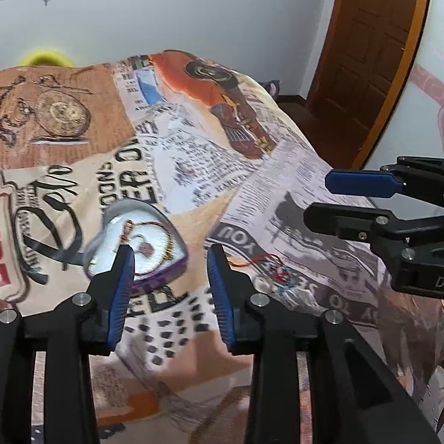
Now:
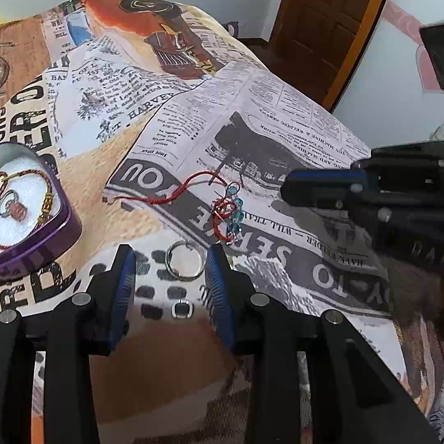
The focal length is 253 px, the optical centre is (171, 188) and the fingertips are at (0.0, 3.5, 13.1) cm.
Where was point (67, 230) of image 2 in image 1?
[181, 266]
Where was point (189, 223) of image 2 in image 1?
[261, 266]
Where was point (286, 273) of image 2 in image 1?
[314, 299]
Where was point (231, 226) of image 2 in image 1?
[284, 269]
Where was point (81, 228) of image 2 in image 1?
[187, 265]
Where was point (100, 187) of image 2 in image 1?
[200, 239]
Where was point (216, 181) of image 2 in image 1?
[275, 241]
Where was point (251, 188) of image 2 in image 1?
[295, 246]
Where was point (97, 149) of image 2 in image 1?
[194, 211]
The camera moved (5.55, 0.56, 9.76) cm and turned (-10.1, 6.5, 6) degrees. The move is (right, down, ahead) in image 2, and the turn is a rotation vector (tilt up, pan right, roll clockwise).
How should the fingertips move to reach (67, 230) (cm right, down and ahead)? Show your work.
In image 1: (181, 266)
Lens distortion: too large to triangulate
Estimated depth ≈ 14.7 cm
Right of the camera ≈ -6.5 cm
Down from the camera ≈ 2.6 cm
From the fingertips = (right, down, depth) - fingertips = (-6.5, 2.6, 14.7) - (0.0, 3.5, 13.1) = (-6.5, -0.9, 1.6) cm
Between the fingers? no
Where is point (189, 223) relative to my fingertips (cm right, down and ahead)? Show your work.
In image 1: (261, 266)
Lens distortion: too large to triangulate
Estimated depth ≈ 14.6 cm
Right of the camera = (x - centre x) · depth / focal length = (189 - 171) · 14.6 / 253 = 1.0 cm
Down from the camera = (y - centre y) · depth / focal length = (223 - 188) · 14.6 / 253 = 2.0 cm
From the fingertips = (right, down, depth) - fingertips = (1.0, 2.0, 14.6) - (0.0, 3.5, 13.1) = (1.0, -1.5, 1.5) cm
Between the fingers? no
